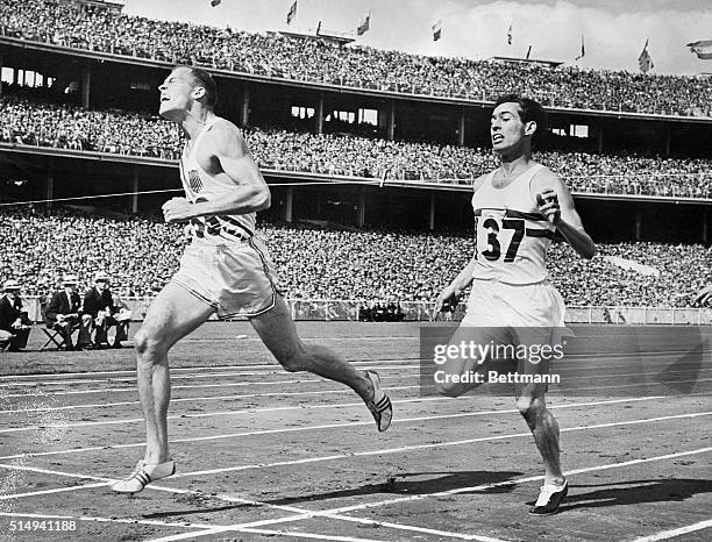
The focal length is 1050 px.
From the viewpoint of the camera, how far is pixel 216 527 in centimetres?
482

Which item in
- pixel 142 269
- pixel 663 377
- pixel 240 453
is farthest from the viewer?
pixel 142 269

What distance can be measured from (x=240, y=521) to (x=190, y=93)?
7.83 feet

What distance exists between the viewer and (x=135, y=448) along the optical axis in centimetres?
746

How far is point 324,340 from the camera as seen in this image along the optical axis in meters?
26.3

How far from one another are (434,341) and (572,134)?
31.1 meters

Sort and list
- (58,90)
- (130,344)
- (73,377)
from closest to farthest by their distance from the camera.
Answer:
(73,377), (130,344), (58,90)

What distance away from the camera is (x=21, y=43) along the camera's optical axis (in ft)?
137

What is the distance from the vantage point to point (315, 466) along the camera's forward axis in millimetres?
6770

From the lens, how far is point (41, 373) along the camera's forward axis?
14.1 meters

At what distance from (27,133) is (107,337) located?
22772 millimetres

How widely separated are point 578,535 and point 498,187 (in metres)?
1.91

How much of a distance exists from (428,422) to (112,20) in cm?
3988

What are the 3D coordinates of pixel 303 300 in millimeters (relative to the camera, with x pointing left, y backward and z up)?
(1875, -37250, -1051)

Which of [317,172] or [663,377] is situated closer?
[663,377]

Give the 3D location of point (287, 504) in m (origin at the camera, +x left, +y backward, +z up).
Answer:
(0.35, -5.45, -1.21)

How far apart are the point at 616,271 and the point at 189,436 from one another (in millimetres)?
41603

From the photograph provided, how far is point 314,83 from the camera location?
48.3 metres

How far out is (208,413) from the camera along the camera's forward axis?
393 inches

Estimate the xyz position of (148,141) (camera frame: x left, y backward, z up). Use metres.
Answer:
(8.76, -44.34, 5.47)

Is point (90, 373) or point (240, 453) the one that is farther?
point (90, 373)

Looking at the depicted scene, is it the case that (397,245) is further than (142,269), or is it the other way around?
(397,245)

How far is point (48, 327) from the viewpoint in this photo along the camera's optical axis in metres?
20.0
